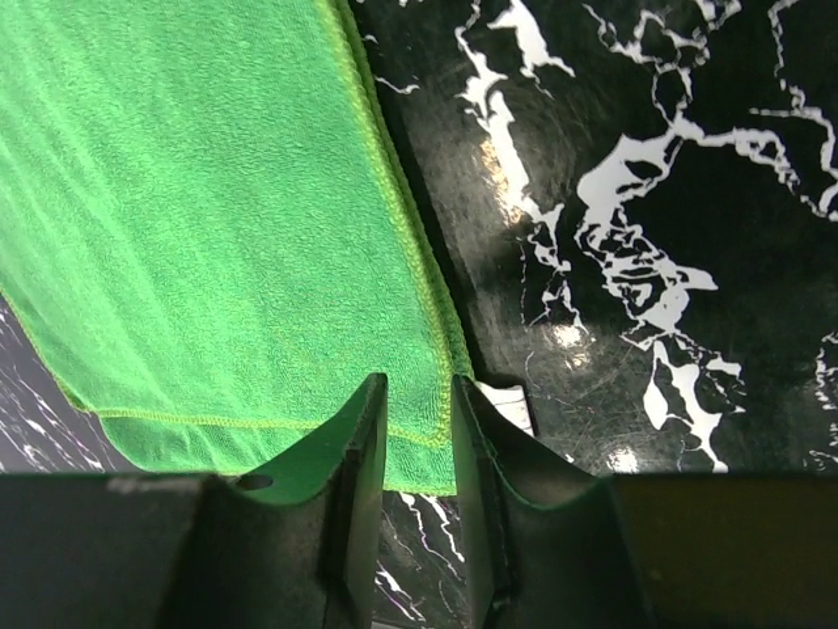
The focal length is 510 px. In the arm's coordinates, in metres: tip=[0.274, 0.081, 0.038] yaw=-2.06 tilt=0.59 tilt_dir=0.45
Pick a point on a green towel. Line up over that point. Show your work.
Green towel: pixel (216, 258)
Going straight down, the gripper lands at: (455, 345)
Gap right in the image: about -0.104 m
Gap up in the image: about 0.010 m
Image right, in the arm's axes = (cos(yaw), sin(yaw)) = (cos(-2.06), sin(-2.06)) = (-0.470, -0.883)
Image up, in the arm's axes = (-sin(yaw), cos(yaw)) = (0.883, -0.470)
Move = gap right * image right + gap up * image up = -0.104 * (-0.470, -0.883) + 0.010 * (0.883, -0.470) = (0.058, 0.087) m
Goal = tip + move = (0.274, 0.081) + (0.058, 0.087) = (0.332, 0.168) m
Distance to move = sqrt(0.058^2 + 0.087^2) = 0.105 m
Lined up before moving (within 0.02 m)? 0.105 >= 0.02, so no
